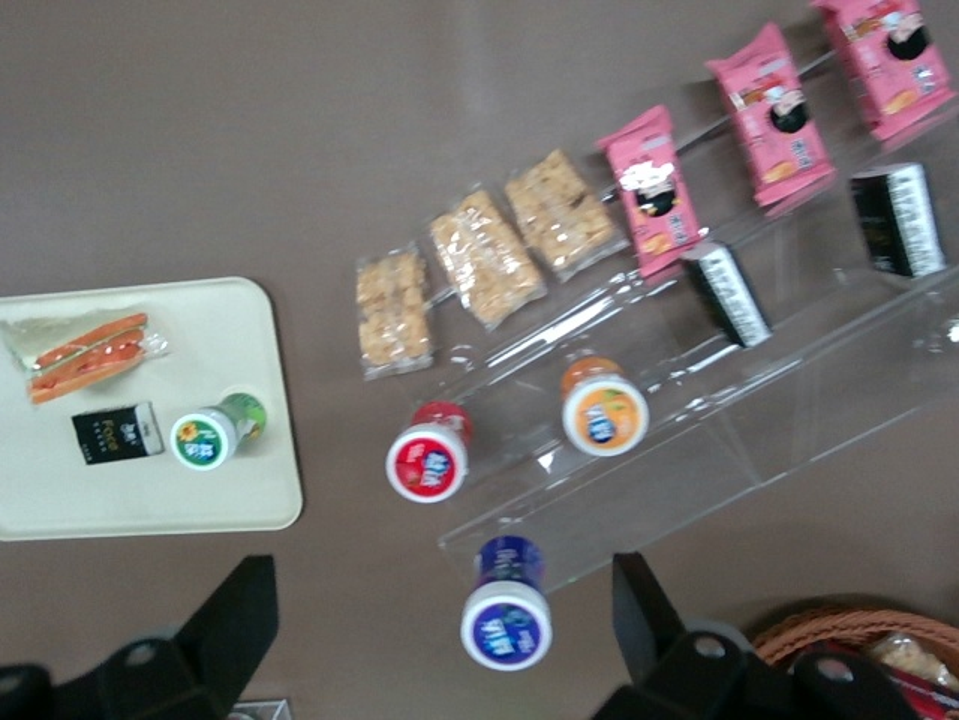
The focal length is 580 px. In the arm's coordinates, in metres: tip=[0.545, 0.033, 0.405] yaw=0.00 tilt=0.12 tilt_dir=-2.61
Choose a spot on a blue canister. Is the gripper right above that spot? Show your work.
Blue canister: at (507, 612)
Spot straight below the gripper: (522, 336)
Offset right in the image: about 0.000 m
Offset up in the image: about -0.140 m
Image right, in the arm's axes = (cos(yaw), sin(yaw)) = (cos(0.00), sin(0.00)) = (1.000, 0.000)
Image up, in the arm's axes = (-sin(yaw), cos(yaw)) = (0.000, 1.000)
Move = offset right * image right + offset up * image up = 0.000 * (1.000, 0.000) + (-0.140) * (0.000, 1.000) = (0.000, -0.140) m
Target = tip + move = (0.545, 0.033) + (0.000, -0.140) = (0.545, -0.107) m
Length of the move = sqrt(0.000^2 + (-0.140)^2) = 0.140 m
Lined up (within 0.02 m)? 0.140 >= 0.02, so no
